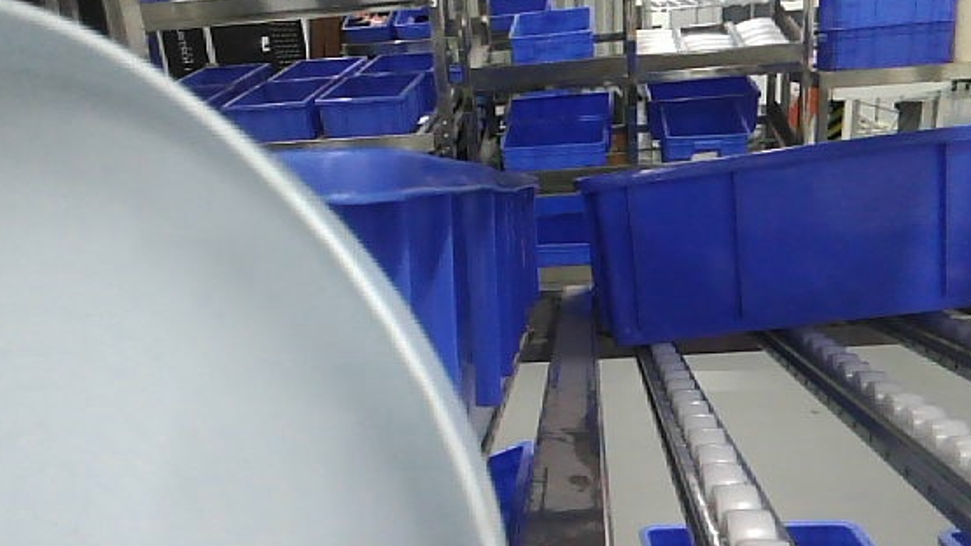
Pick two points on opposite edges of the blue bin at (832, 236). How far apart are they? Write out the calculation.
Real size ~ 17.1 cm
Opposite edges: (821, 143), (843, 319)
Size in the image = sqrt((843 - 821)**2 + (319 - 143)**2) = 177 px
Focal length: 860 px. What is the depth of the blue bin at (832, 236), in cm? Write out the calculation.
Depth = focal length * real size / size in the image = 860 * 17.1 / 177 = 83.1 cm
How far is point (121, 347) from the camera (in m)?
0.137
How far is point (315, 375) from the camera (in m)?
0.125
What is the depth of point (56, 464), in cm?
14.8
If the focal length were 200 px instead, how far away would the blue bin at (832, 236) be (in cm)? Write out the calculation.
Depth = focal length * real size / size in the image = 200 * 17.1 / 177 = 19.3 cm
